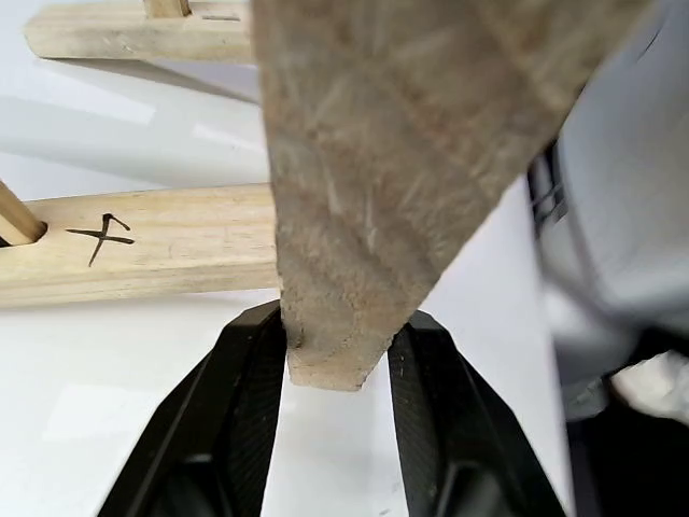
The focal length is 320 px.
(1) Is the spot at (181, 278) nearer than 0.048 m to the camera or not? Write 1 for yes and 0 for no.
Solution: 0
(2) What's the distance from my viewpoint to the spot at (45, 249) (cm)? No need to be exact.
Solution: 11 cm.
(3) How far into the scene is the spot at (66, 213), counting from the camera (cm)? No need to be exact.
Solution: 12 cm.
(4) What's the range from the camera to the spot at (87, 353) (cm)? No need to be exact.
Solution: 13 cm.
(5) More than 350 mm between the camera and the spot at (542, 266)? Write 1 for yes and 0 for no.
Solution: 0
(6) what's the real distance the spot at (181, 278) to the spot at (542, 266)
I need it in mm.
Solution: 214 mm.
